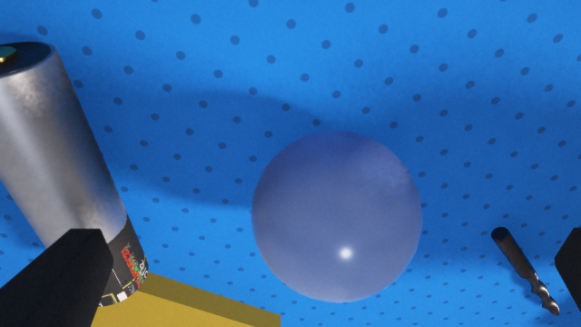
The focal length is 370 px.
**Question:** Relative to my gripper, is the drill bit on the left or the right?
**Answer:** Right.

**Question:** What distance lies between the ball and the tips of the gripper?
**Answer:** 2.0cm.

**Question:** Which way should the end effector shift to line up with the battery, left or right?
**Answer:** Left.

